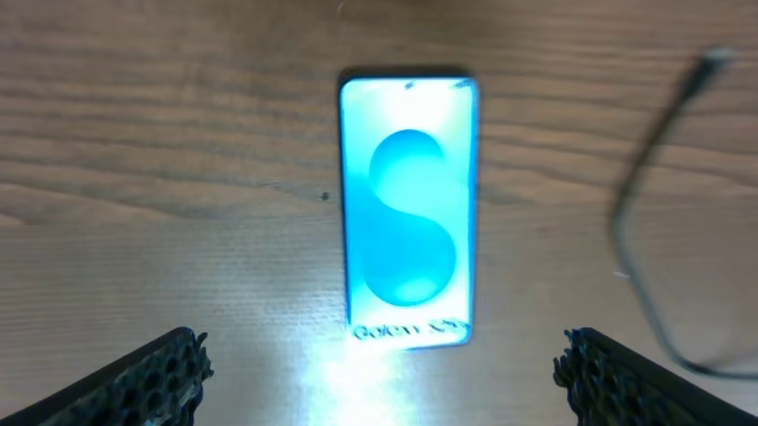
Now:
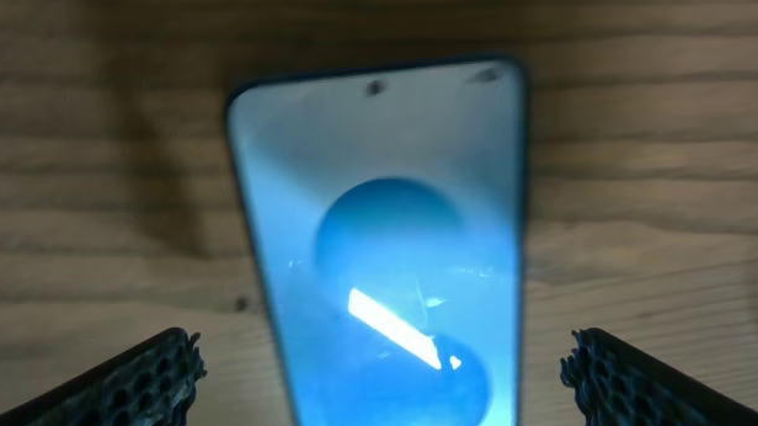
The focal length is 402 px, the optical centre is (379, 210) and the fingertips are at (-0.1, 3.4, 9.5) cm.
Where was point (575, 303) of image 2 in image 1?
[504, 217]
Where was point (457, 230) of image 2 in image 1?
[443, 163]
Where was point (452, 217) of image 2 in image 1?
[441, 155]
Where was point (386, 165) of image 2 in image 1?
[411, 123]
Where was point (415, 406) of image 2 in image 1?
[415, 268]
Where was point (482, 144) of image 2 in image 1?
[458, 118]
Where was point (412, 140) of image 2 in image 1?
[424, 112]
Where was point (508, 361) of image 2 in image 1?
[468, 250]
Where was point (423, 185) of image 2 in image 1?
[428, 135]
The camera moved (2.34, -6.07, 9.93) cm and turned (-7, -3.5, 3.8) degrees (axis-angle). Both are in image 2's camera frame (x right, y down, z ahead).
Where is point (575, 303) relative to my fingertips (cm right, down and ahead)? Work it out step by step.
Same point in image 1: (504, 217)
Lens distortion: small
With the camera's turn undone = (504, 217) rotated by (7, 3.5, -3.8) degrees = (531, 158)
Shift in y = 158 - 303 = -145 px
Pixels from centre = 158 - 210 = -52 px
Depth = (focal length * move down - pixels from centre * move ahead) / shift = (402 * (-6.07) - (-52) * 9.93) / (-145) = (-2440.14 - (-516.36)) / (-145) = -1923.78 / (-145) = 13.3 cm
Right of the camera = (x - centre x) * depth / focal length = (575 - 379) * 13.3 / 402 = 6.5 cm
Down from the camera = (y - centre y) * depth / focal length = (303 - 210) * 13.3 / 402 = 3.1 cm
Offset = (right, down, depth) - fingertips = (6.5, 3.1, 13.3) - (-0.1, 3.4, 9.5) = (6.6, -0.3, 3.8) cm
Between the fingers? no
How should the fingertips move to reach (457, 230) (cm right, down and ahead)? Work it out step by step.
Same point in image 1: (443, 163)
Lens distortion: small
With the camera's turn undone = (443, 163) rotated by (7, 3.5, -3.8) degrees = (465, 106)
Shift in y = 106 - 230 = -124 px
Pixels from centre = 106 - 210 = -104 px
Depth = (focal length * move down - pixels from centre * move ahead) / shift = (402 * (-6.07) - (-104) * 9.93) / (-124) = (-2440.14 - (-1032.72)) / (-124) = -1407.42 / (-124) = 11.4 cm
Right of the camera = (x - centre x) * depth / focal length = (457 - 379) * 11.4 / 402 = 2.2 cm
Down from the camera = (y - centre y) * depth / focal length = (230 - 210) * 11.4 / 402 = 0.6 cm
Offset = (right, down, depth) - fingertips = (2.2, 0.6, 11.4) - (-0.1, 3.4, 9.5) = (2.3, -2.8, 1.9) cm
Between the fingers? no
